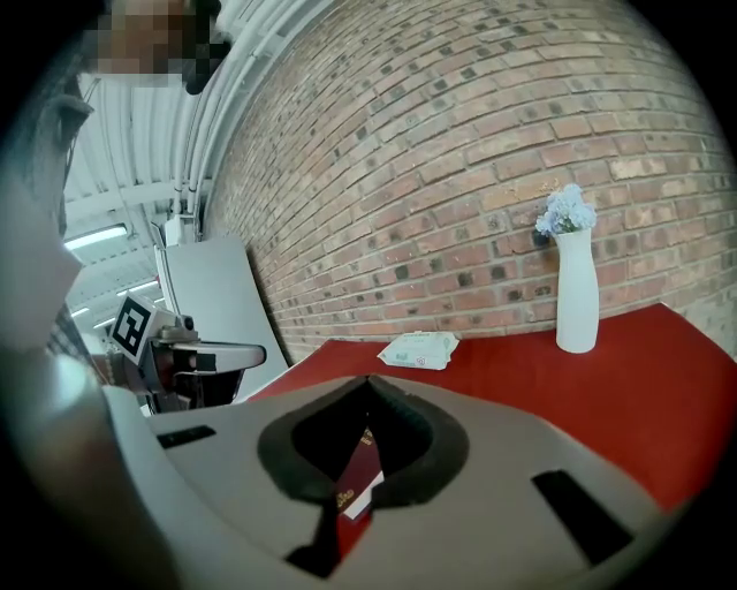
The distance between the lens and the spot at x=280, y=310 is 104.2 centimeters.
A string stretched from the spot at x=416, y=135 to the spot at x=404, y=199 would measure 18.5 centimeters.
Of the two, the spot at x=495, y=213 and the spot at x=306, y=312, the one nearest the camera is the spot at x=495, y=213.
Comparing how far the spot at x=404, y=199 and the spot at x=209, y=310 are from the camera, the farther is the spot at x=209, y=310.
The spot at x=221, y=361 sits 14.6 centimeters from the camera.
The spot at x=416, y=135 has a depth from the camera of 36.1 centimeters.
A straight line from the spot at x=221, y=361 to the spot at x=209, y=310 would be 95.9 centimeters long.
